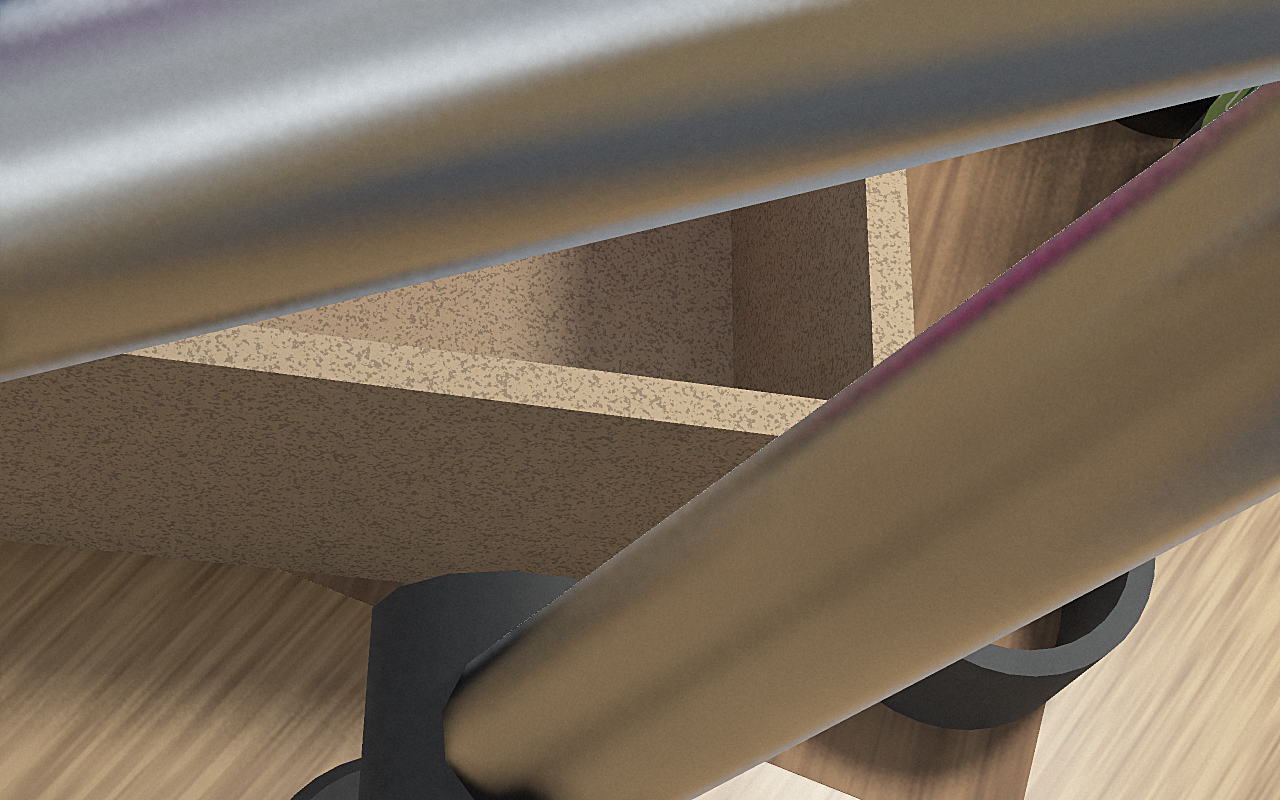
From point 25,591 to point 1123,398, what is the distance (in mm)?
408

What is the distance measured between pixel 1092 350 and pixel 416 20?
12.8cm

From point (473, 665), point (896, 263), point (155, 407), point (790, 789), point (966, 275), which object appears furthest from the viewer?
point (966, 275)

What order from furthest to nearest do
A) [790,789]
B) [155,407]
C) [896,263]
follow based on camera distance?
[790,789] > [896,263] > [155,407]

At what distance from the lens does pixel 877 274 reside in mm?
615

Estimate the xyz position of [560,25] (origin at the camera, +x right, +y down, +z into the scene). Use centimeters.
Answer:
(-0.7, -3.3, 21.1)

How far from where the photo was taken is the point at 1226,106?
29.74 inches

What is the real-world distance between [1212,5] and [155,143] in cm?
9.7

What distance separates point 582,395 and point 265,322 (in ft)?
0.500

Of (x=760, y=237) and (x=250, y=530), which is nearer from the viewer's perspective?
(x=250, y=530)

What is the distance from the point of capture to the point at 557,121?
0.216 m

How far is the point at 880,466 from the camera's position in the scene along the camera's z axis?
35.0cm

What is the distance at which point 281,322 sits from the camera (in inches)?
27.36

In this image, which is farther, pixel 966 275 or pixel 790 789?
pixel 966 275

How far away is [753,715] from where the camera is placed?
40.1 cm

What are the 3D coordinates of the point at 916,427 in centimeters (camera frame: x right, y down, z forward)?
(4.0, 0.4, 34.3)

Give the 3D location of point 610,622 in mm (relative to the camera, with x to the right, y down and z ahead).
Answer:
(-5, 39, 419)

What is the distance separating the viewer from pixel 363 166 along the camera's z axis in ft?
0.723

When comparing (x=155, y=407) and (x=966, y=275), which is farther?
(x=966, y=275)

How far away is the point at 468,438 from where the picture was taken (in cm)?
58.9

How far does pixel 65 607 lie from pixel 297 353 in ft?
0.428

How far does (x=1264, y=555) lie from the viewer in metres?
0.756
